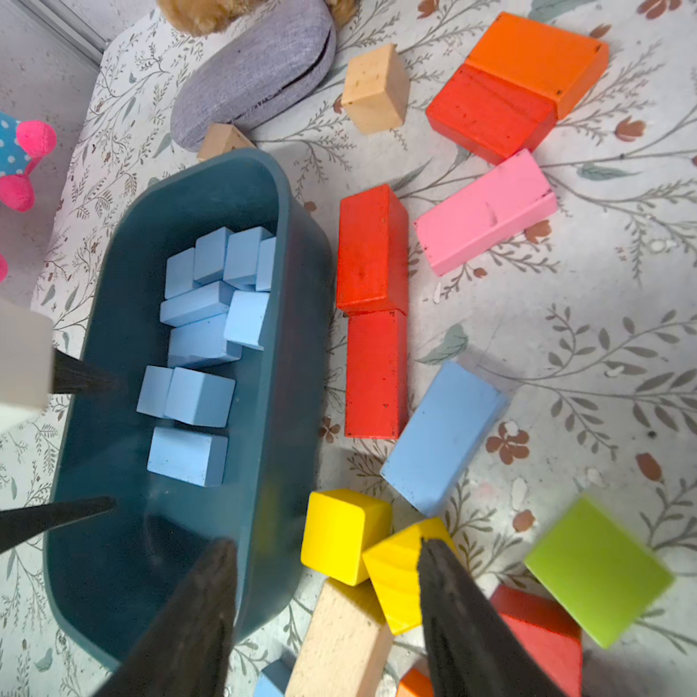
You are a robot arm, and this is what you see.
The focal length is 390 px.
[request] Coming at the pink bar from the same side as the grey pouch: is that the left or right in the camera image?
[reply] Left
[request] With left and right reversed by mistake, which of the grey pouch or the pink bar would be picked as 'the one on the left'?
[reply] The pink bar
[request] Moving the grey pouch and the pink bar only sideways so that one eclipses the other as seen from the camera, which does the eclipsing, the grey pouch or the pink bar?
[reply] The pink bar
[request] Which has less clearance from the photo's top edge, the pink bar or the grey pouch?
[reply] The grey pouch
